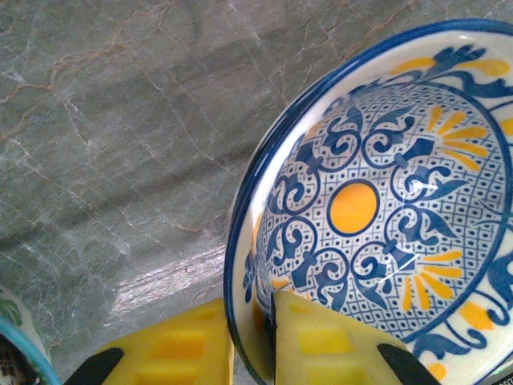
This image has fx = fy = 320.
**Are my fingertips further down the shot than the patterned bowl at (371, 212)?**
yes

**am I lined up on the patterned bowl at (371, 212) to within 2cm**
no

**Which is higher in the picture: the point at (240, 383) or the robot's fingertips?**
the robot's fingertips

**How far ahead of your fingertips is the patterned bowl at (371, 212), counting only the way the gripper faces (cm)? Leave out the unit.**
4.3

